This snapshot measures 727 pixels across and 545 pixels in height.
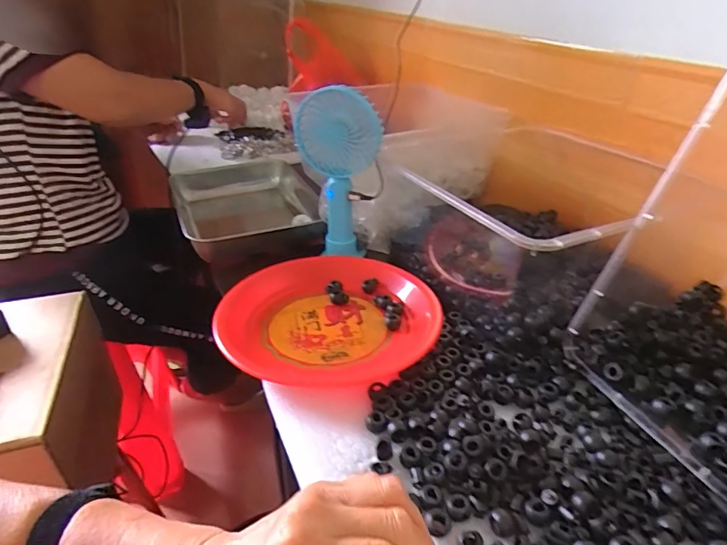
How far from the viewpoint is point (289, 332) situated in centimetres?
48.8

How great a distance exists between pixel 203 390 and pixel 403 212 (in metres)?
0.694

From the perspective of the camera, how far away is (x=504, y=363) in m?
0.428

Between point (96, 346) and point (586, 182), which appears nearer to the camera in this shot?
point (586, 182)

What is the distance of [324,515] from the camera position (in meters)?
0.243

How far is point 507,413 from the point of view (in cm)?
39.7

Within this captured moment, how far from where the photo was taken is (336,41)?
997 millimetres

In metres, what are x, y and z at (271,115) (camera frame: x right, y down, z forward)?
(-0.219, -0.372, 1.093)

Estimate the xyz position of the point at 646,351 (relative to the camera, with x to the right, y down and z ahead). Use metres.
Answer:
(0.260, 0.073, 0.423)

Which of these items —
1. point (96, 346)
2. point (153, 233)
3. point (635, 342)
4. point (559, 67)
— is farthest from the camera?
point (153, 233)

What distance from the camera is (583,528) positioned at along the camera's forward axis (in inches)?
11.92

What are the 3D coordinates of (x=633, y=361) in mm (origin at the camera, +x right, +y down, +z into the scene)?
(246, 81, 419)

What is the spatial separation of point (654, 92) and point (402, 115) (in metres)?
0.451

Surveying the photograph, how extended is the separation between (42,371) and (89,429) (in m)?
0.409

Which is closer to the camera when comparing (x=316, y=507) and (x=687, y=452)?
(x=316, y=507)

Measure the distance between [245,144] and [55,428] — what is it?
0.656 metres

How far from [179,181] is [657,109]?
2.273 feet

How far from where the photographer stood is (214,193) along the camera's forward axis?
2.593 ft

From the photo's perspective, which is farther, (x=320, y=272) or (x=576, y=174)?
(x=576, y=174)

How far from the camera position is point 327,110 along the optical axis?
52.0cm

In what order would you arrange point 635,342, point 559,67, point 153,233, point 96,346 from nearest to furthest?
point 635,342
point 559,67
point 96,346
point 153,233

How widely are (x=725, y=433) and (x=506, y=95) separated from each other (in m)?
0.575

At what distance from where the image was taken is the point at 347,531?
0.241 meters
